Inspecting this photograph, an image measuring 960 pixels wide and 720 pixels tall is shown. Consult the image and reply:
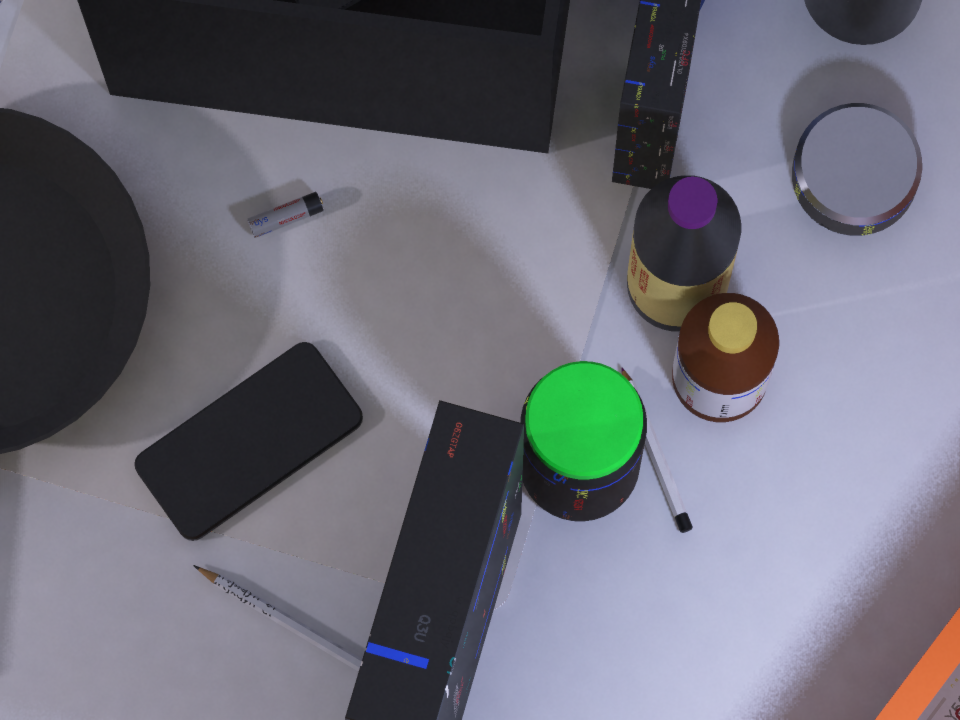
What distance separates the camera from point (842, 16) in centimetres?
239.7

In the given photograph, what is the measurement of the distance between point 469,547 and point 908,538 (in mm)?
406

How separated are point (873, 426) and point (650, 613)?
0.639 ft

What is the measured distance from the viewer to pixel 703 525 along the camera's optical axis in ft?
7.755

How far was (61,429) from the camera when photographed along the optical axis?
233.3cm

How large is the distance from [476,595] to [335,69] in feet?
1.308

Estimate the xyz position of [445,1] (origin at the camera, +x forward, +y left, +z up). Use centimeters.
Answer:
(244.4, 2.4, 24.4)

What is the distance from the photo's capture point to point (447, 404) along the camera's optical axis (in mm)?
2095

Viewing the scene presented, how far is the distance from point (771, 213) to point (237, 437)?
0.389m

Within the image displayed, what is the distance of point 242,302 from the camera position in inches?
94.43

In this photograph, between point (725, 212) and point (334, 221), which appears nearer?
point (725, 212)

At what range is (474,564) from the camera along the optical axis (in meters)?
2.072

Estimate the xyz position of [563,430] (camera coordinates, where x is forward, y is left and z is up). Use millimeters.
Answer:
(2232, -52, -44)

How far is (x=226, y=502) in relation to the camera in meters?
2.359

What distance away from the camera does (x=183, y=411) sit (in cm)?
238.1

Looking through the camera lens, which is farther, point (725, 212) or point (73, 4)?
point (73, 4)
